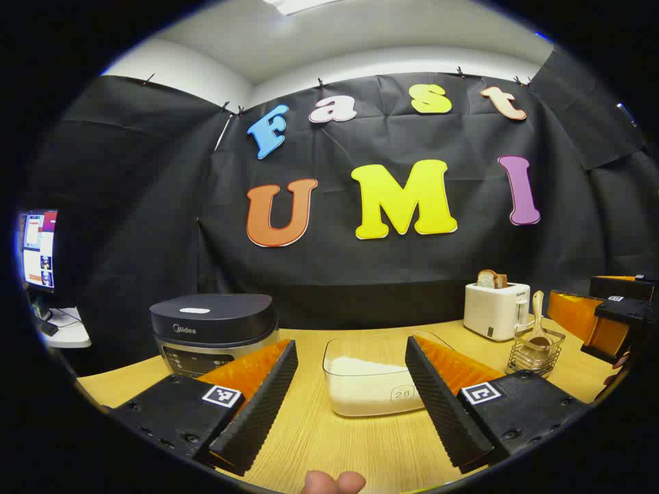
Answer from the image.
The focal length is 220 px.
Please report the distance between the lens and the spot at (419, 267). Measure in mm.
635 mm
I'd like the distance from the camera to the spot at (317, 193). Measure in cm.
78.3 cm
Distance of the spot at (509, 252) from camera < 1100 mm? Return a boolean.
true
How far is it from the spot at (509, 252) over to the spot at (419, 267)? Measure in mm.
323 mm
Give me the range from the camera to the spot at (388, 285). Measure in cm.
66.2 cm
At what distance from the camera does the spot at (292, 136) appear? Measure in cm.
87.1 cm
